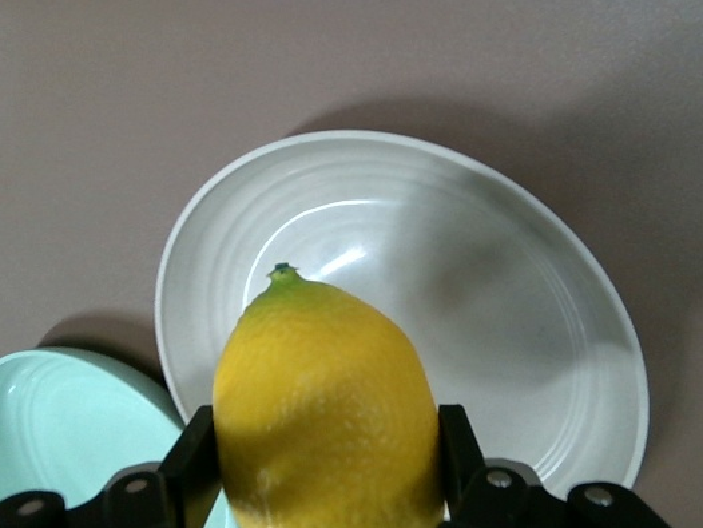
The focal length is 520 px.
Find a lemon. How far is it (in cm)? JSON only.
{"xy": [326, 413], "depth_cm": 12.4}
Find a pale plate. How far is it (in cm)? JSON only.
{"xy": [516, 322], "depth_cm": 18.7}
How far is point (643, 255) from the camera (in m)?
0.176
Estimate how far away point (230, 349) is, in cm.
14.2
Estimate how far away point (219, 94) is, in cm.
21.6
